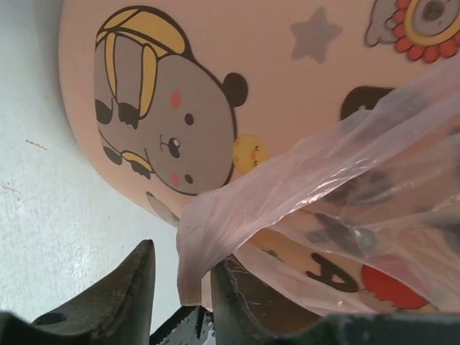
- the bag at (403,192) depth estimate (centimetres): 9.3
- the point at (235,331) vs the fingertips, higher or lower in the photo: lower
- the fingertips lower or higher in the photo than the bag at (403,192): lower
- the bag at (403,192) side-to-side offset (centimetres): right 5.8
